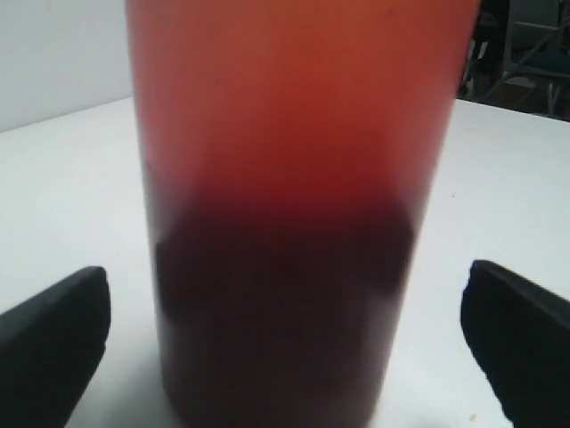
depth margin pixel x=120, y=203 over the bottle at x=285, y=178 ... 0.148 metres
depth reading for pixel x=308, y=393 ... 0.102 metres
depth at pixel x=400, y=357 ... 0.150 metres
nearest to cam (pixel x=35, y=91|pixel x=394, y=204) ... Pixel x=394, y=204
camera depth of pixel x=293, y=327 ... 0.090 metres
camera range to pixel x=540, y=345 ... 0.080 metres
